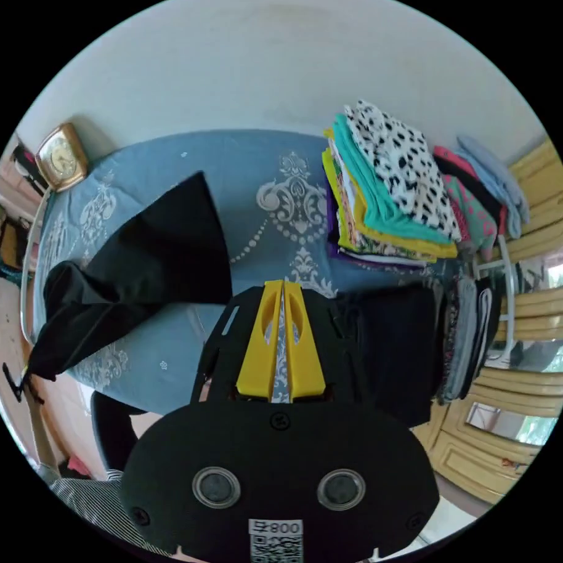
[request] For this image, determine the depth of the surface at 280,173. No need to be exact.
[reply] 60 centimeters.
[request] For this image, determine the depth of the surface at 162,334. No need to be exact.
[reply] 47 centimeters.
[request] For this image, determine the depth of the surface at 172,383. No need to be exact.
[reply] 44 centimeters.
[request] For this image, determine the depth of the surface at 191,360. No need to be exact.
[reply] 47 centimeters.
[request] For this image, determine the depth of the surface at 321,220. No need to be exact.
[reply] 59 centimeters.
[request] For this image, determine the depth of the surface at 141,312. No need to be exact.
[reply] 45 centimeters.
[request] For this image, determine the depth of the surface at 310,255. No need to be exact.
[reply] 56 centimeters.
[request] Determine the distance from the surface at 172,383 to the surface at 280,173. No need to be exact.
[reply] 84 centimeters.
